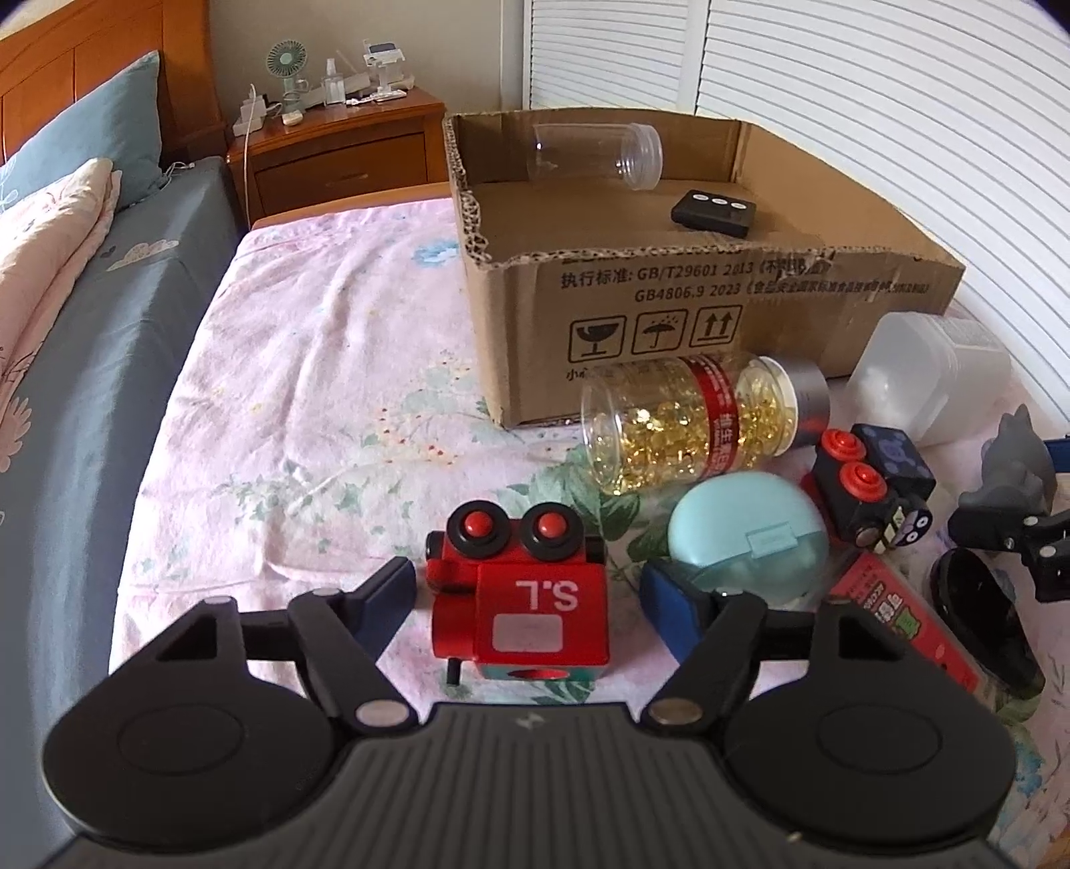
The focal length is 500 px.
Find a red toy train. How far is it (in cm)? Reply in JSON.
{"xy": [521, 605], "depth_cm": 12.5}
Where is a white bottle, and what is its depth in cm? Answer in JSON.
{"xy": [332, 85], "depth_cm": 87.7}
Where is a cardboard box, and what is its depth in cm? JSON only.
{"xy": [581, 273], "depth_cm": 14.5}
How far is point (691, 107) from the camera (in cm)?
63.5
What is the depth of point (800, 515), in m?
0.149
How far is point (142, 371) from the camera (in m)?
0.391
